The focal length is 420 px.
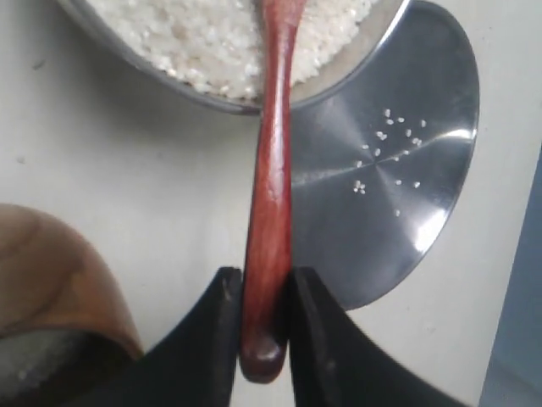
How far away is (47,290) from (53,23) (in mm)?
91

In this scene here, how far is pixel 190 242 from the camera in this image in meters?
0.210

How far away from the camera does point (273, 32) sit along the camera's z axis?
0.123m

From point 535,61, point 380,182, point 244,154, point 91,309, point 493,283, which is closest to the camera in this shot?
point 91,309

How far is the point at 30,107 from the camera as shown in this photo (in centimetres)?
14.7

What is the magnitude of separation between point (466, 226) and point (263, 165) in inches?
14.04

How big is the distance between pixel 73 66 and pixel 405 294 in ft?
1.092

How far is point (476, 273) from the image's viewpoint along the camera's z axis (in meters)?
0.475

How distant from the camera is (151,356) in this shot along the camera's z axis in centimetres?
7.3

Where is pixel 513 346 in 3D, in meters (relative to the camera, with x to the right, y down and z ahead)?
(0.504, 0.331, 0.870)

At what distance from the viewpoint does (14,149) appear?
0.148 metres

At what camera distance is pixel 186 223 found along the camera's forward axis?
20.5 cm

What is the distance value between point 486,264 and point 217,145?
1.345 ft

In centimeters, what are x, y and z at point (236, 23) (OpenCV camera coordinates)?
(-0.9, -4.6, 12.0)

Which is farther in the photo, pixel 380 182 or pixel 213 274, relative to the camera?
pixel 380 182

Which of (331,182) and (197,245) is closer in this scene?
(197,245)

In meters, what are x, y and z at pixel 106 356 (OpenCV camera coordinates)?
(-0.055, 0.057, 0.141)

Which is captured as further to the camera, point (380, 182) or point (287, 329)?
point (380, 182)

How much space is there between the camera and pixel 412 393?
0.063m

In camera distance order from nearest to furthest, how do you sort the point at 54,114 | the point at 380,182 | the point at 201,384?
1. the point at 201,384
2. the point at 54,114
3. the point at 380,182

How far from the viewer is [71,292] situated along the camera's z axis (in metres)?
0.107

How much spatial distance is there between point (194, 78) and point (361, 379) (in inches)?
3.48

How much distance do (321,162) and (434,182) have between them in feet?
0.404
